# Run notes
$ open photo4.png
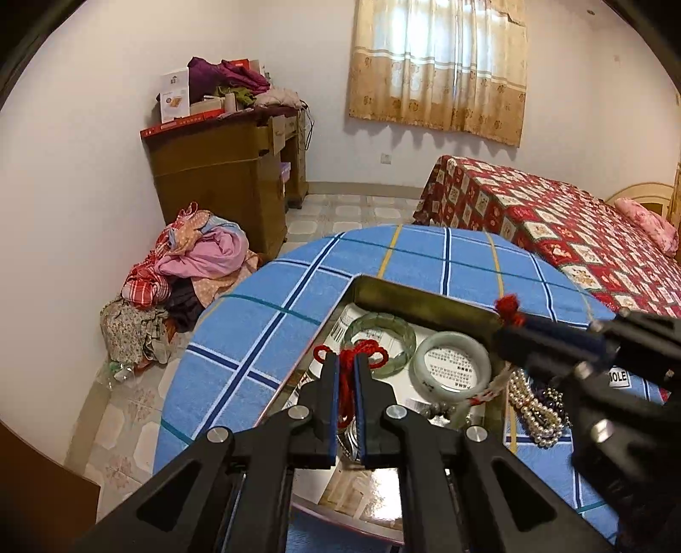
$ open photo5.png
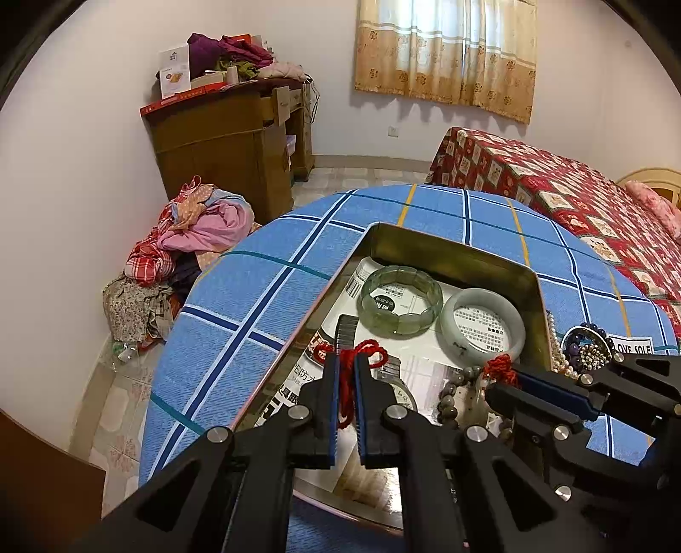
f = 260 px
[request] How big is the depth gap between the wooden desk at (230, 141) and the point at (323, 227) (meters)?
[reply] About 0.606 m.
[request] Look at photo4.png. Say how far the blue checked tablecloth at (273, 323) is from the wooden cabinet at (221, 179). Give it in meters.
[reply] About 1.013 m.
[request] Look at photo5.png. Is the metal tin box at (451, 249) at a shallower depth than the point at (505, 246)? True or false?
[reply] True.
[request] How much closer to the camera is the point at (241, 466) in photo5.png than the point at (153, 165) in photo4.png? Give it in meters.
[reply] 0.832 m.
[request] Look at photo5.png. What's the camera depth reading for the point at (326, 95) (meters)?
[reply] About 1.615 m.
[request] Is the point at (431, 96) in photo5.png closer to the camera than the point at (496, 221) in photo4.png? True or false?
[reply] False.
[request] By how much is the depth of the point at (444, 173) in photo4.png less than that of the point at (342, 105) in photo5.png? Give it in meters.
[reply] 0.534 m.
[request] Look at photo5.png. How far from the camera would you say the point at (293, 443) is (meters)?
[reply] About 0.068 m.
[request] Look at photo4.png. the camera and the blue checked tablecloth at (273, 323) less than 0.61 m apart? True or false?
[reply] True.
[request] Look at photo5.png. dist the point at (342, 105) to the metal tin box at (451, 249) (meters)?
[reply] About 2.071 m.
